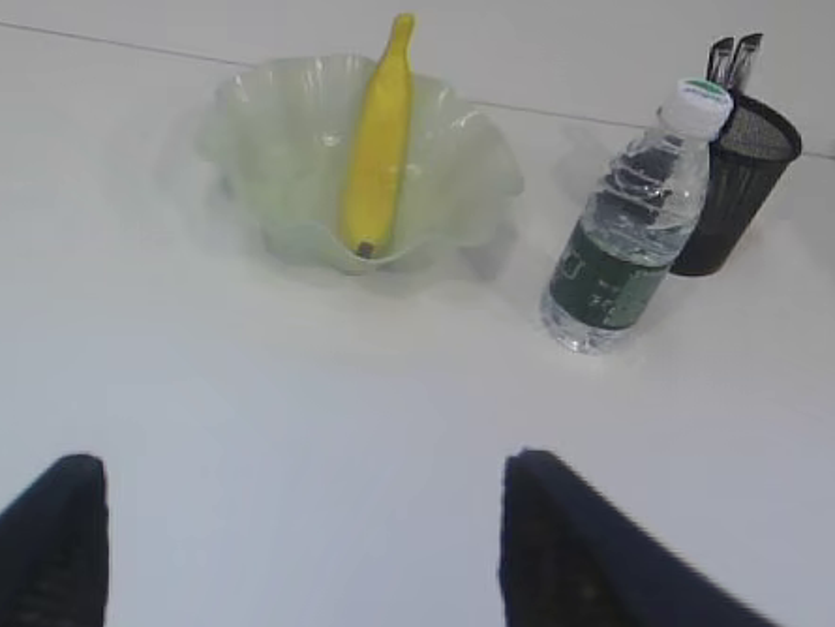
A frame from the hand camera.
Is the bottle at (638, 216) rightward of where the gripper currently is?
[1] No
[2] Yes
2
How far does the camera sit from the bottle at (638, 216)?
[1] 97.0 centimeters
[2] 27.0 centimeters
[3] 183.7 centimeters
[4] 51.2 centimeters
4
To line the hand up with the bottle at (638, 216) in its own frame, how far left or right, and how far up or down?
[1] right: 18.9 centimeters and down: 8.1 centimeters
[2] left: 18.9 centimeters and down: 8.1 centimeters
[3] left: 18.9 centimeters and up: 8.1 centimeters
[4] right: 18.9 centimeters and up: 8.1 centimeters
1
